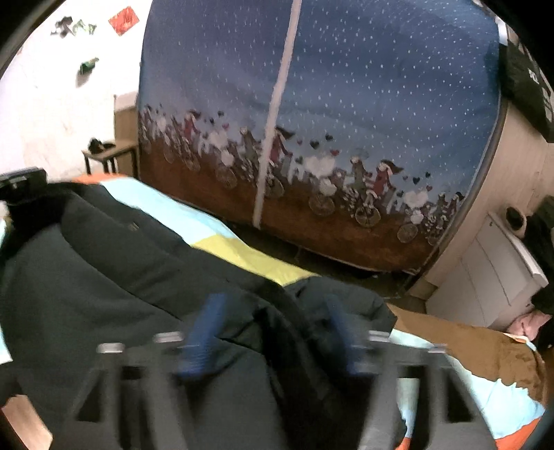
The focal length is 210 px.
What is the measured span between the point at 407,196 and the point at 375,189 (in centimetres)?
12.3

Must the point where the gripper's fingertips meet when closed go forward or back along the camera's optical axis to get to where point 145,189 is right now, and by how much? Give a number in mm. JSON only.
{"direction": "forward", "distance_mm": 269}

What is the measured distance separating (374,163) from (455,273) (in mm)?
678

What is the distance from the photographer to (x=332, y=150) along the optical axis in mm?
608

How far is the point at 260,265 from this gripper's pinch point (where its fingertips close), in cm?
22.6

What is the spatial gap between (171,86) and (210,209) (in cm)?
59.1

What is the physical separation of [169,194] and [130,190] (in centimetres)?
66.2

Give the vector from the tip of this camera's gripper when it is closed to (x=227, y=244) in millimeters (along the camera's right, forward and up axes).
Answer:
(-78, 222, 30)

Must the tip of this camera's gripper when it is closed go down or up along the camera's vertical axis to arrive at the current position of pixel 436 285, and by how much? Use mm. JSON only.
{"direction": "down", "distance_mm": 186}

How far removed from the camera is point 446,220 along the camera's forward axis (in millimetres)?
649

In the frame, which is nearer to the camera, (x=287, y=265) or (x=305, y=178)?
(x=287, y=265)

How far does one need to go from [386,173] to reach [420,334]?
50.9cm

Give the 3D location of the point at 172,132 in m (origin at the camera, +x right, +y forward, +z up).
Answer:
(-0.441, 0.766, 0.473)

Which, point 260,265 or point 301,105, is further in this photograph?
point 301,105

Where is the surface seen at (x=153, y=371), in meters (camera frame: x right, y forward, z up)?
(-0.039, 0.051, -0.043)

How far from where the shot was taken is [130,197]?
35.5cm

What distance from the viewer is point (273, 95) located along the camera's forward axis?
21.99 inches

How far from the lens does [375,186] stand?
0.633 m

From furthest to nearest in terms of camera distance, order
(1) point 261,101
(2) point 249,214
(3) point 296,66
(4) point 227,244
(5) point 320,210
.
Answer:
(2) point 249,214, (5) point 320,210, (1) point 261,101, (3) point 296,66, (4) point 227,244

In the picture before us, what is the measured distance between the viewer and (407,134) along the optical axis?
50.5 cm

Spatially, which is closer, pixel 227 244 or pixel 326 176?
pixel 227 244

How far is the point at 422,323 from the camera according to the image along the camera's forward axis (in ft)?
1.005

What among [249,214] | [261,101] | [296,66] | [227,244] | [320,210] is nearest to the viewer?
[227,244]

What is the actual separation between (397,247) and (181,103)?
104.5 centimetres

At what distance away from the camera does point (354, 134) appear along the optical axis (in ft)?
1.838

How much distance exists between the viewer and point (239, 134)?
0.665 meters

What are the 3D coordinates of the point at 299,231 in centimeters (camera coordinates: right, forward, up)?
(10.0, 82.1, 3.7)
